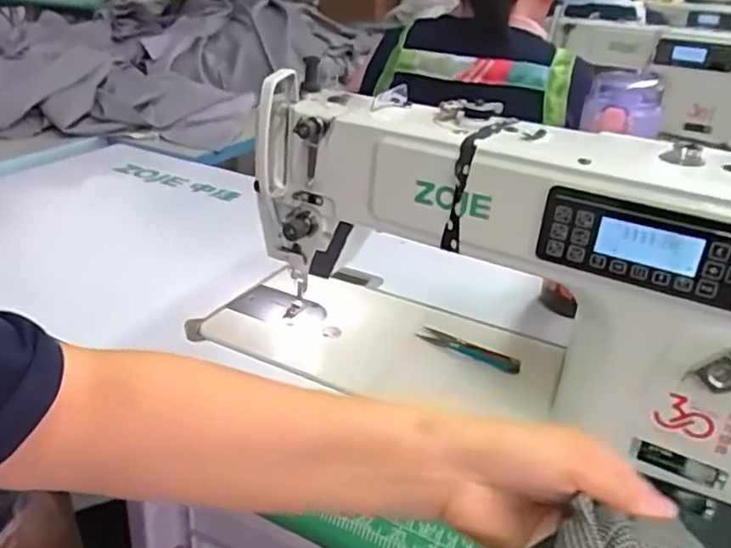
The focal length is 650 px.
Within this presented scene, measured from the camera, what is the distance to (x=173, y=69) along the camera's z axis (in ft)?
4.541

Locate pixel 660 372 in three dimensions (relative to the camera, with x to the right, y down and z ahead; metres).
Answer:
(0.199, 0.067, 0.453)

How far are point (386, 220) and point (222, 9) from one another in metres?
1.142

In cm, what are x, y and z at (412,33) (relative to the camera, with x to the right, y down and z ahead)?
(7.6, -39.4, 107.1)

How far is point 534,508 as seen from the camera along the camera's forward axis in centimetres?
33.4

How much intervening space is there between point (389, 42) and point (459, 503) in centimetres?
88.6

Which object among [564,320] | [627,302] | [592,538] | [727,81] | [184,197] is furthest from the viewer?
[727,81]

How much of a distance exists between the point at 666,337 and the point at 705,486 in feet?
0.369

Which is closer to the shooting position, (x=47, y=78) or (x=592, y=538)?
(x=592, y=538)

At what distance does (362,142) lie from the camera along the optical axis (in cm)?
50.6

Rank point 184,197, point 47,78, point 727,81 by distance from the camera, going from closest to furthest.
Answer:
point 184,197 < point 47,78 < point 727,81

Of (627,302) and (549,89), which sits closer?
(627,302)

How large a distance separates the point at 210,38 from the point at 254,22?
105mm

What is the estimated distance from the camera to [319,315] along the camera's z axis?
2.169ft

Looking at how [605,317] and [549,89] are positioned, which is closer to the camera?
[605,317]

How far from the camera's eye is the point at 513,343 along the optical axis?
647 millimetres

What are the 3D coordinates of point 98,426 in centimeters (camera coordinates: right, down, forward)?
(-13.8, 7.9, 32.8)

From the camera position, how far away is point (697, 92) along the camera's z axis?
142.9 centimetres

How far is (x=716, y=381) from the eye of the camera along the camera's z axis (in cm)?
43.0

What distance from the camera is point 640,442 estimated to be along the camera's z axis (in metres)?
0.479

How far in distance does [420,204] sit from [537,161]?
0.298ft

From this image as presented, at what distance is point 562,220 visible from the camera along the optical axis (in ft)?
1.468

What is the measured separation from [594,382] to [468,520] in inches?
8.12
